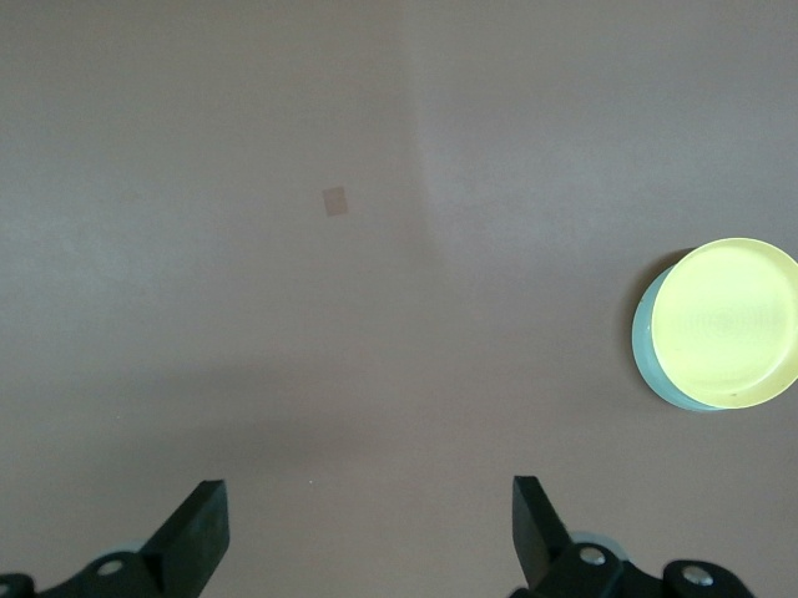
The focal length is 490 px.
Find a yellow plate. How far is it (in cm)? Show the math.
Location: (725, 318)
Edge pixels: (724, 239), (724, 408)
Span in pixels = 408 - 239 = 169 px
True span: about 18.3 cm
Depth = focal length * true span / span in pixels = 490 * 18.3 / 169 = 53.1 cm
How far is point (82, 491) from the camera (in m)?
0.543
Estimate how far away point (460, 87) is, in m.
0.527
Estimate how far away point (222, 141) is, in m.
0.524
